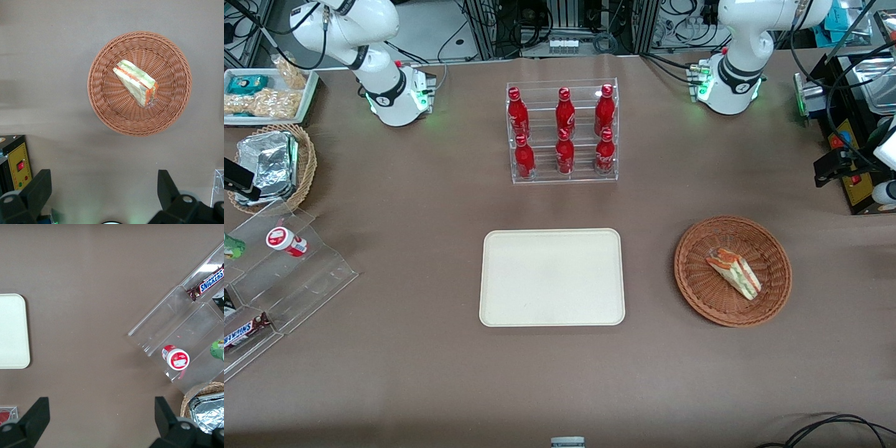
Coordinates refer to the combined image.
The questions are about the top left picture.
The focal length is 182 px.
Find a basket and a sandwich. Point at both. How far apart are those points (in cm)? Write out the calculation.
Basket: pixel (109, 107), depth ≈ 56.5 cm
Sandwich: pixel (135, 83), depth ≈ 45.4 cm
Difference in the image plane ≈ 9.3 cm
Depth difference = 56.5 - 45.4 = 11.1 cm
Total distance = √(difference in the image plane² + depth difference²) = √(9.3² + 11.1²) = 14.5 cm
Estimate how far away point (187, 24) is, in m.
0.521
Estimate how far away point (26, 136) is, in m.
0.615
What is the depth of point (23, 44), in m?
0.546
